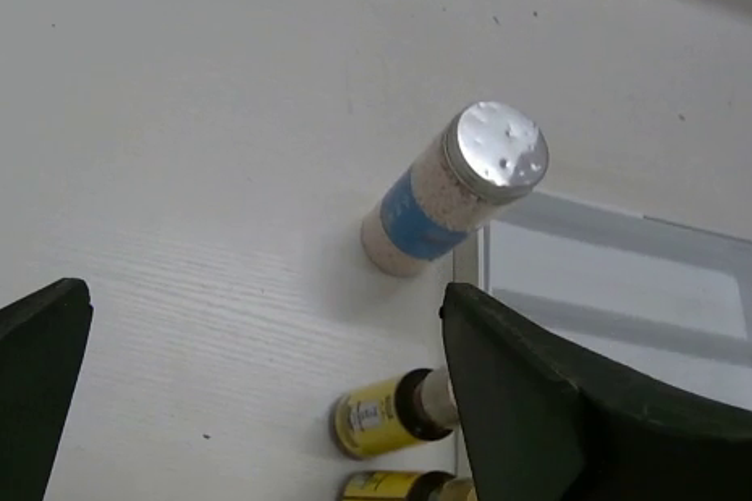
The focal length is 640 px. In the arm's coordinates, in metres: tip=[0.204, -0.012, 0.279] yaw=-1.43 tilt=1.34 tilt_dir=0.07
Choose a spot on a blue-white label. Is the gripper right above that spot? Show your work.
Blue-white label: at (421, 238)
Where the gripper would land: (156, 436)
Offset right in the image ≈ 0.150 m
Offset up in the image ≈ 0.118 m
Image right, in the arm's axes = (cos(yaw), sin(yaw)) = (cos(-1.43), sin(-1.43)) = (0.140, -0.990)
Image up, in the arm's axes = (-sin(yaw), cos(yaw)) = (0.990, 0.140)
Move = offset right · image right + offset up · image up = 0.150 · (0.140, -0.990) + 0.118 · (0.990, 0.140) = (0.138, -0.132) m
Target = tip + move = (0.204, -0.012) + (0.138, -0.132) = (0.342, -0.144) m
Length of the move = √(0.138² + (-0.132)²) = 0.191 m
Lined up (within 0.02 m)? 0.191 ≥ 0.02, so no
